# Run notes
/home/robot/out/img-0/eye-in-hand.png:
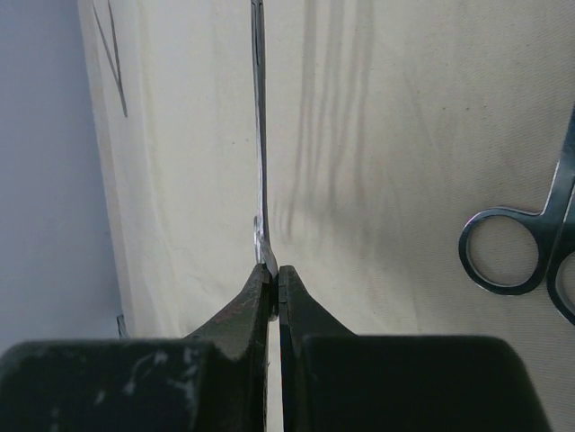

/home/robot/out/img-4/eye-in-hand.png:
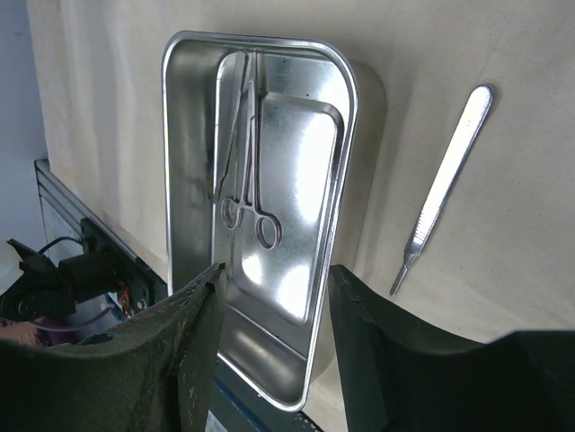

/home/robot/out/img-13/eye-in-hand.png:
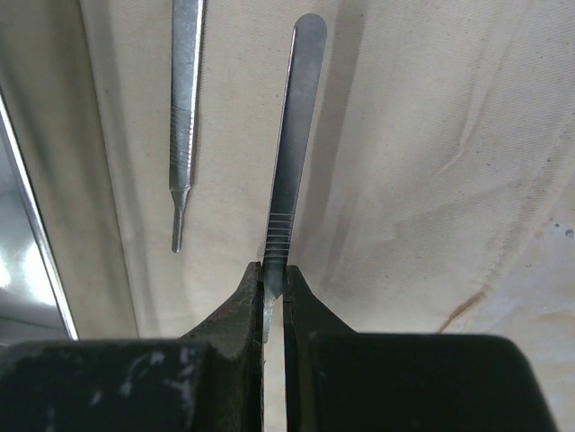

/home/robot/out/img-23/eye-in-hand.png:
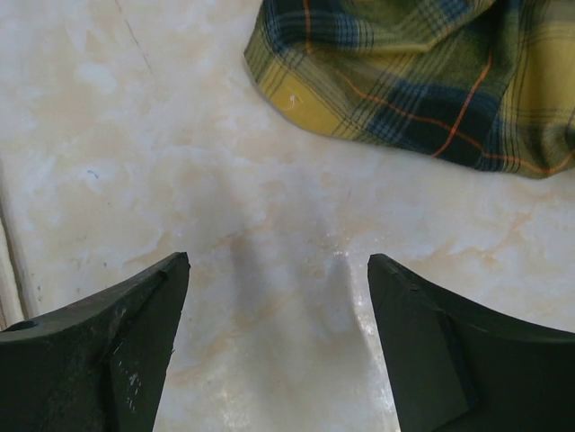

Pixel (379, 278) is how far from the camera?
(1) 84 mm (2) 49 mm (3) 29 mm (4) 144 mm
4
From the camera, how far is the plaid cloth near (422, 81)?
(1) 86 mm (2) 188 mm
2
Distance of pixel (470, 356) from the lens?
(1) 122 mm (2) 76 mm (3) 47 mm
2
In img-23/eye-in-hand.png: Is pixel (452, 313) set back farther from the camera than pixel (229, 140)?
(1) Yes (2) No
2
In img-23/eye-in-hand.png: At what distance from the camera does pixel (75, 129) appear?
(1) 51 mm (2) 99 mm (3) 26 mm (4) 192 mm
4
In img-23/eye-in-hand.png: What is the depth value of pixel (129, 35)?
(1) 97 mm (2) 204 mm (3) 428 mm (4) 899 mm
2
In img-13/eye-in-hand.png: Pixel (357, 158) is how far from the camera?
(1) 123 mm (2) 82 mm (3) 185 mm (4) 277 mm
1
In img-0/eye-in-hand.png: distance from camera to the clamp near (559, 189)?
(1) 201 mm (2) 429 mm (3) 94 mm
3
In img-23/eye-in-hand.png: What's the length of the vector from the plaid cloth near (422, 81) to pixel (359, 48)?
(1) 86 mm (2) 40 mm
2
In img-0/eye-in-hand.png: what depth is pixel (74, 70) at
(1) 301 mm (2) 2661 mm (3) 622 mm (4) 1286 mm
3
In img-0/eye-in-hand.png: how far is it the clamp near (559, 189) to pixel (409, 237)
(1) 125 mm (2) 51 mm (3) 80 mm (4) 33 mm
2
